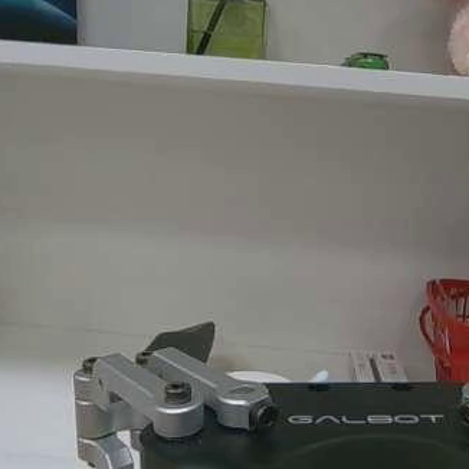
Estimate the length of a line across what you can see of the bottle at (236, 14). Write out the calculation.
True size ≈ 8.8 cm
Edges: (189, 12), (265, 16)
Size in pixels = √((265 - 189)² + (16 - 12)²) = 76 px
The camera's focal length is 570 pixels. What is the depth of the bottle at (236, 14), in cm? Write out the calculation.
Depth = focal length · true size / size in pixels = 570 · 8.8 / 76 = 66.0 cm
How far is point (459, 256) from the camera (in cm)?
72.0
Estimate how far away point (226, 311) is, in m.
0.737
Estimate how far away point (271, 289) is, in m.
0.732
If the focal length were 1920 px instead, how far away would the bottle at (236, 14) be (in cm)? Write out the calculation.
Depth = focal length · true size / size in pixels = 1920 · 8.8 / 76 = 222.3 cm
